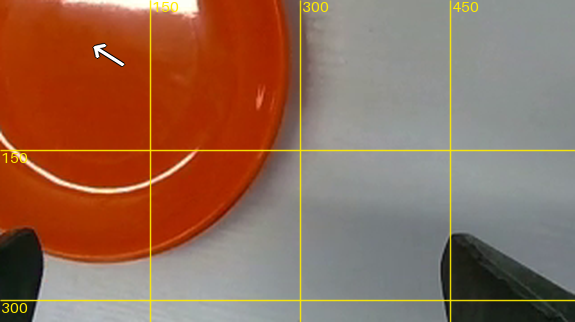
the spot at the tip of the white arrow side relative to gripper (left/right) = left
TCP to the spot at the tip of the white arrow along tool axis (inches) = 5
